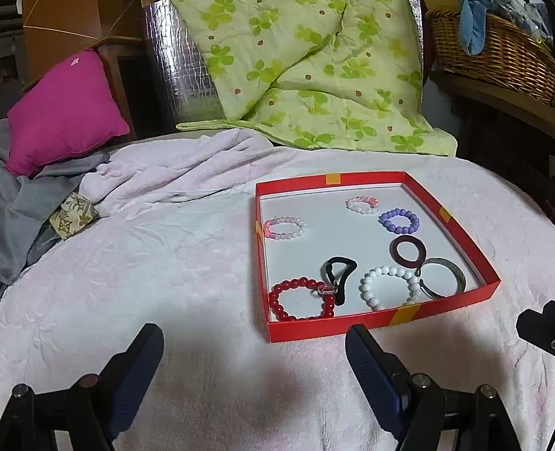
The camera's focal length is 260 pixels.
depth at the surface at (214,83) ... 77.1 cm
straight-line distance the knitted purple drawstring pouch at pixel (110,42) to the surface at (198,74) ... Not visible
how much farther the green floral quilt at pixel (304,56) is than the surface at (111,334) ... 52.4 cm
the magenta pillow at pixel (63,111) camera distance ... 48.9 cm
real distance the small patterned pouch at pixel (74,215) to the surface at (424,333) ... 63.5 cm
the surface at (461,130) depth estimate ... 90.3 cm
